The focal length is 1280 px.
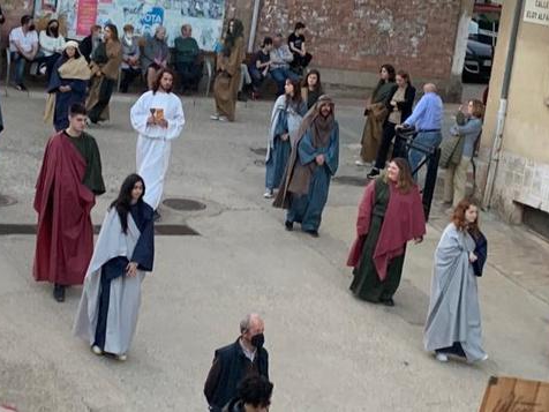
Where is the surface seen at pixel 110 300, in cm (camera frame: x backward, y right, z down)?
(-1053, -136, 78)

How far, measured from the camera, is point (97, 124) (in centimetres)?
2038

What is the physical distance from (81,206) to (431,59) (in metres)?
16.4

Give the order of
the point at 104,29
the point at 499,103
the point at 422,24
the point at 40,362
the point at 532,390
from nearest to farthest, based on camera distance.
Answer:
the point at 532,390
the point at 40,362
the point at 499,103
the point at 104,29
the point at 422,24

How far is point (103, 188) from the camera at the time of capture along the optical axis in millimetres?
12008

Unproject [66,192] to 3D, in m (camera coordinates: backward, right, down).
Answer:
(-11.72, -1.92, -0.13)

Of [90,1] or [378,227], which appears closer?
[378,227]

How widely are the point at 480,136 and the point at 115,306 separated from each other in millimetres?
8546

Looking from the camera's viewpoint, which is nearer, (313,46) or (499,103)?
(499,103)

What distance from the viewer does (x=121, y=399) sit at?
394 inches

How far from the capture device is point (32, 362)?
10411 mm

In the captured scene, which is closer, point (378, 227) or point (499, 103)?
point (378, 227)

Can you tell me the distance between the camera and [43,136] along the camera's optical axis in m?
18.7

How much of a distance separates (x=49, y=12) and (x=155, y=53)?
81.4 inches

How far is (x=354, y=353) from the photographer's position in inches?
464

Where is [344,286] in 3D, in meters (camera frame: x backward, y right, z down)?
(-13.59, 0.74, 0.86)

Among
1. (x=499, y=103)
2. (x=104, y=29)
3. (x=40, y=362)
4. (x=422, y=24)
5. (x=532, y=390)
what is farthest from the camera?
(x=422, y=24)

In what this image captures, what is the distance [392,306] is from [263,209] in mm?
3334

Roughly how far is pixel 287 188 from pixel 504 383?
7.32 meters

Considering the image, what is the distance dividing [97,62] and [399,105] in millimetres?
5080

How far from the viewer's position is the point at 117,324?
34.7 feet

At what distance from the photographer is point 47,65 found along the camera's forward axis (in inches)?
878

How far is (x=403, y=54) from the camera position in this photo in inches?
1057
